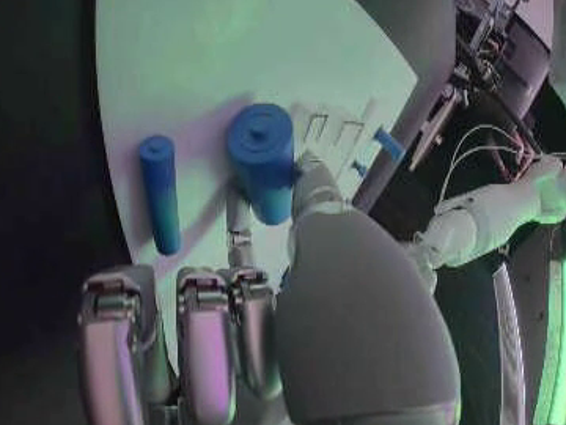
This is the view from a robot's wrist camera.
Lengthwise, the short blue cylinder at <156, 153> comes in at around five centimetres.
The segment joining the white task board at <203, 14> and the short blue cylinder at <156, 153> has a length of five centimetres.
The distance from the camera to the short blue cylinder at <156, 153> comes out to seven centimetres.
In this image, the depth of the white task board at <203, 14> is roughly six centimetres.
